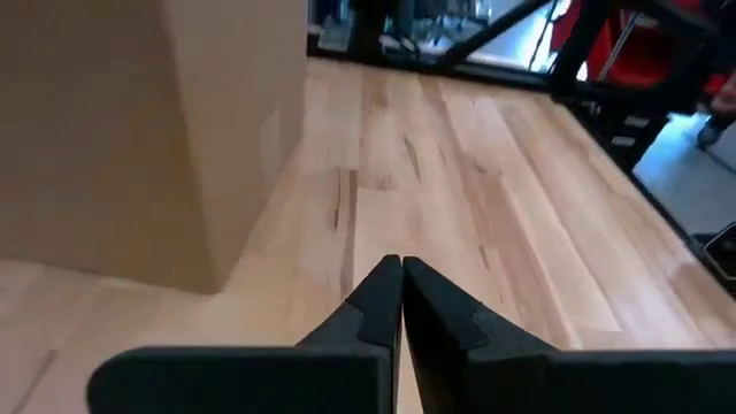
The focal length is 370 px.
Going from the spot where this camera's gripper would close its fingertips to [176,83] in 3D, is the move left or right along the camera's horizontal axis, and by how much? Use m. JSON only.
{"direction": "left", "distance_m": 0.091}

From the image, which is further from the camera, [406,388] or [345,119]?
[345,119]

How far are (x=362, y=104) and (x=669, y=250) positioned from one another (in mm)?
421

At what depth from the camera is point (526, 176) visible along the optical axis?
47.5 cm

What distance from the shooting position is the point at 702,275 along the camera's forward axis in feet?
1.233

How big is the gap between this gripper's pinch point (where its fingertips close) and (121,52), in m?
0.139

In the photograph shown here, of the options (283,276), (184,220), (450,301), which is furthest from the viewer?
(283,276)

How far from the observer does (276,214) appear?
345 mm

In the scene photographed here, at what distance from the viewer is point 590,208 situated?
0.442m

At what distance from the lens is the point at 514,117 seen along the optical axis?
0.611 m

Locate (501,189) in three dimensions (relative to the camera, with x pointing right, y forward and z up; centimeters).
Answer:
(15.6, 44.3, 2.5)

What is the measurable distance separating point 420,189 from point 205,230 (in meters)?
0.253

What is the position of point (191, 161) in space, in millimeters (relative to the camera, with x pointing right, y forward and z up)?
(-87, 179, 23)

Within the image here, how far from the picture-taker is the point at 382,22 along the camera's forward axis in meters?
0.630

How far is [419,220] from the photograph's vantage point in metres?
0.375

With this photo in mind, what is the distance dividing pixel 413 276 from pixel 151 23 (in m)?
0.131

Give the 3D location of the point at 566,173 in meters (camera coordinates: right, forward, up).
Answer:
(0.262, 0.497, 0.050)

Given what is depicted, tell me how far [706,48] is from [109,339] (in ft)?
2.982

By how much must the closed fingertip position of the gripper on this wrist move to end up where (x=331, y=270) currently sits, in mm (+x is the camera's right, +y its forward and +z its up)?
(-42, 198, -31)

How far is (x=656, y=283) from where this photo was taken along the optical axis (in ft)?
1.173

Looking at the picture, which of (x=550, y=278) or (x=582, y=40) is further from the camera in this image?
(x=582, y=40)

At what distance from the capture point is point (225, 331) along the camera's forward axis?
25.0 centimetres

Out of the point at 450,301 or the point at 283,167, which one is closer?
the point at 450,301

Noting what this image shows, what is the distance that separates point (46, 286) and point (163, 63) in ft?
0.670

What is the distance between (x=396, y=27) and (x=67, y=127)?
1.983 ft

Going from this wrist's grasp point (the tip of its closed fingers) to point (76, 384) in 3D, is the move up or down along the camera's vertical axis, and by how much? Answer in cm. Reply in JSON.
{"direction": "down", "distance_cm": 8.1}

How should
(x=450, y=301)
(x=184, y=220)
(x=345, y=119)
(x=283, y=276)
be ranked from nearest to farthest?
(x=450, y=301), (x=184, y=220), (x=283, y=276), (x=345, y=119)
